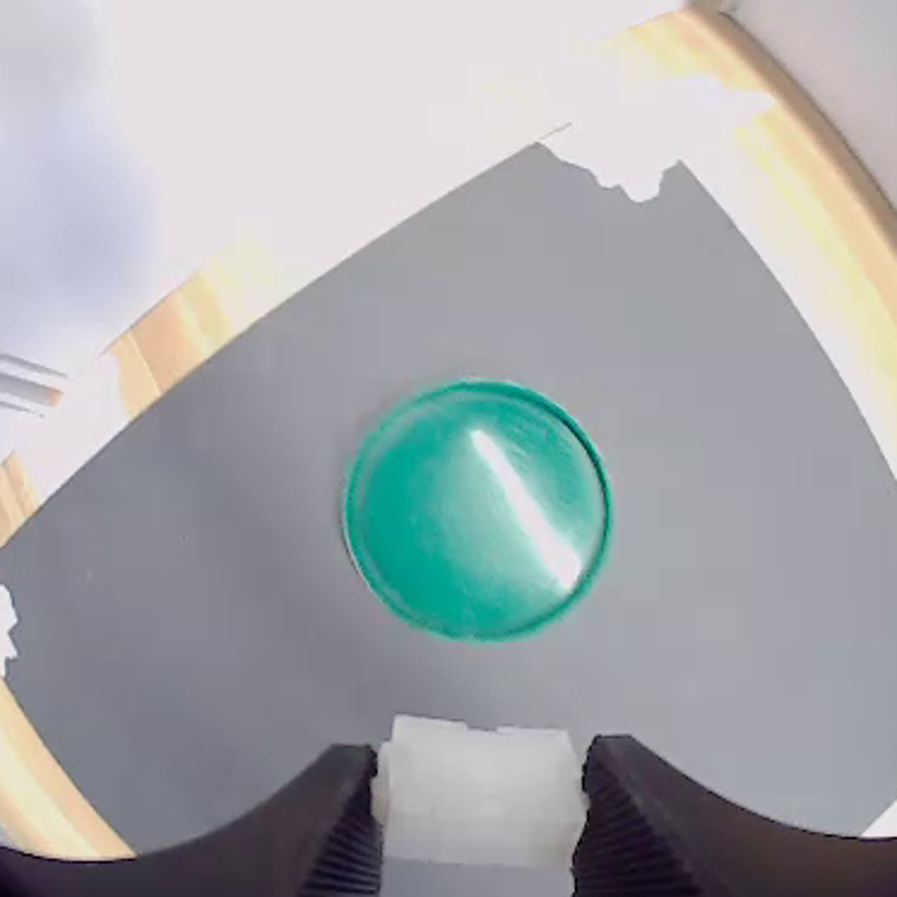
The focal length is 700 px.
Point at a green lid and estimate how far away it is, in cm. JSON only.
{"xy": [479, 491], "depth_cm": 22.2}
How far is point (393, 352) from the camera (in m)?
0.233
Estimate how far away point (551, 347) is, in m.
0.236
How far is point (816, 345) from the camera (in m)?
0.241
